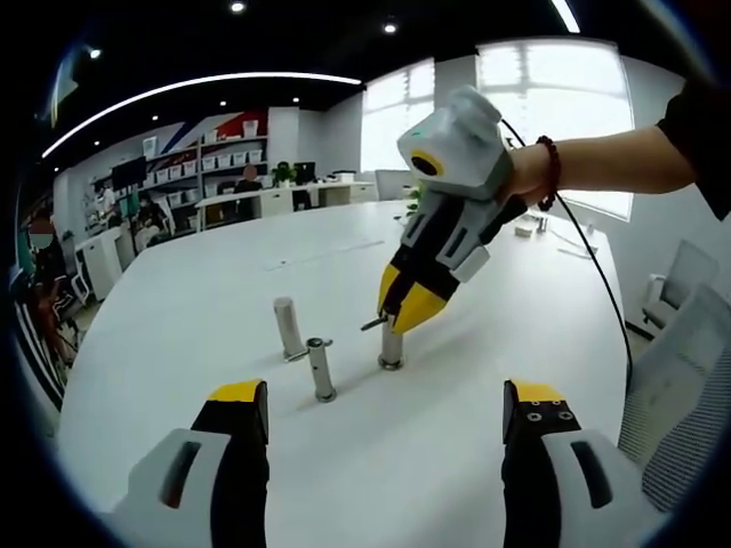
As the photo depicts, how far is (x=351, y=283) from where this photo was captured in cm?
39.4

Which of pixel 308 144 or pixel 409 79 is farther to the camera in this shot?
pixel 308 144

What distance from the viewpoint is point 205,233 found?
0.76m

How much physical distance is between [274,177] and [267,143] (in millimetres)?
2121

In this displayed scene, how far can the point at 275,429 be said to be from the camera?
0.504ft

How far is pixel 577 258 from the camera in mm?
578

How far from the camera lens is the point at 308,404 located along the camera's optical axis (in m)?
0.18

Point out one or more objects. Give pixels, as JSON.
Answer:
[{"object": "cotter pin", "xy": [374, 323]}]

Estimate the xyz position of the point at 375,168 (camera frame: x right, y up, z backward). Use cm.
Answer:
(-8.9, 198.0, -406.0)

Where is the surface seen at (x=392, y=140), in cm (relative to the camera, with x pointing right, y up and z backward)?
(20.1, 226.4, -354.2)

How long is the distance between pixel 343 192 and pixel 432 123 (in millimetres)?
3559

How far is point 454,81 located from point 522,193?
3.21 meters

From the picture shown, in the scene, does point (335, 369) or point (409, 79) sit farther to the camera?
point (409, 79)

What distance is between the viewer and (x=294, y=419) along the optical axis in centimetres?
16.6

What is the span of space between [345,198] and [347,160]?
1.77 metres

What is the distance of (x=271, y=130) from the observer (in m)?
4.29

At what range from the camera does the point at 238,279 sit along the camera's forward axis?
15.69 inches
